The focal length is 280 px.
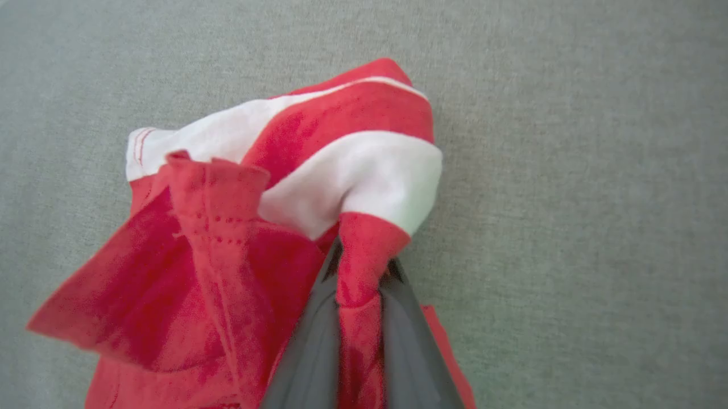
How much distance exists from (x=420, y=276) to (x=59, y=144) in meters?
0.289

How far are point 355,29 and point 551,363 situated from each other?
0.204 m

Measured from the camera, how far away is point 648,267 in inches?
4.43

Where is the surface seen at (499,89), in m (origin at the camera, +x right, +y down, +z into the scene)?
(0.071, -0.059, 0.144)

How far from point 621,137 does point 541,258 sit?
0.231 feet

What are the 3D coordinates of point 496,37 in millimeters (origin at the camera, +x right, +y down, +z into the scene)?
(75, -93, 154)

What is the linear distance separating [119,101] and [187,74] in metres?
0.062

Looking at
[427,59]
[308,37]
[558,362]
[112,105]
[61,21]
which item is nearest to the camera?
[558,362]

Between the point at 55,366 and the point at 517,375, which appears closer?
the point at 517,375

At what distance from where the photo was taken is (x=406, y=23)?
0.169 m

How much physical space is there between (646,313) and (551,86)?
0.364 ft

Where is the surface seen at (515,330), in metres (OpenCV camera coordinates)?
(0.066, 0.054, 0.118)

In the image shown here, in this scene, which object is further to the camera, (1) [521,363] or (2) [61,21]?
(2) [61,21]

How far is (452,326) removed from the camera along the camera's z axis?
124 mm

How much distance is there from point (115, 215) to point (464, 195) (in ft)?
0.704

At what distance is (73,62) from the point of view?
24.3 cm

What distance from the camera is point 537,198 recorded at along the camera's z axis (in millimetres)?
127

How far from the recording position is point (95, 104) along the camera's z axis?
212 mm

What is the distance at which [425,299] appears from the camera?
12.9cm

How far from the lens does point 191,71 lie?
7.69 inches

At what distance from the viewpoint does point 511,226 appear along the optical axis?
12.7cm

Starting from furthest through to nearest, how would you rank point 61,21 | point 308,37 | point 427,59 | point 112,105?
point 61,21, point 112,105, point 308,37, point 427,59
